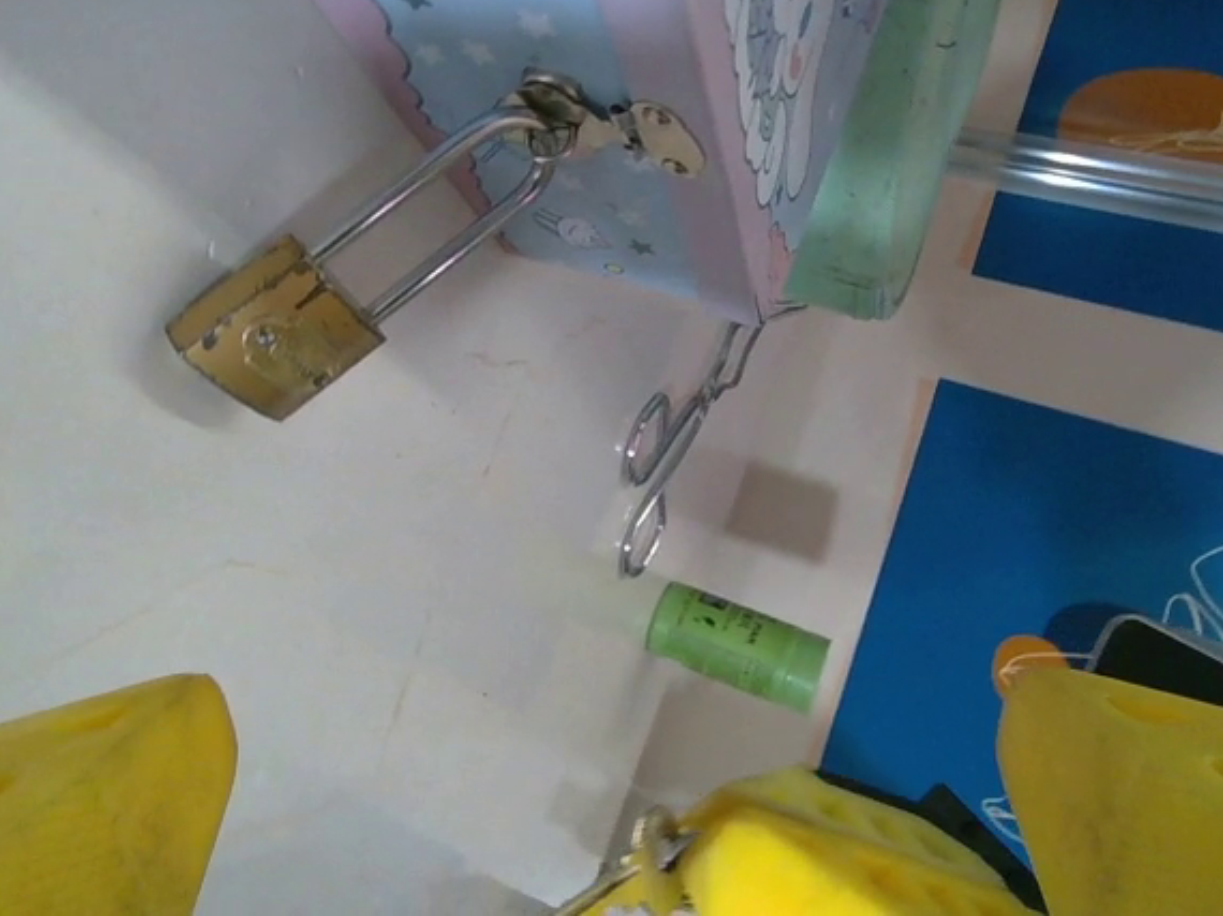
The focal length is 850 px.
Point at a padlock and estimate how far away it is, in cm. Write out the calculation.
Position in the image: (271, 331)
Opposite edges: (197, 369), (647, 101)
Size in the image = √((647 − 197)² + (369 − 101)²) = 524 px
Physical size ≈ 8.5 cm
Distance = focal length × physical size / size in the image = 850 × 8.5 / 524 = 13.8 cm
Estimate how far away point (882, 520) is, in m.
0.747
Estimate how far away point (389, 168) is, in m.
0.181
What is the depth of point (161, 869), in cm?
8.1
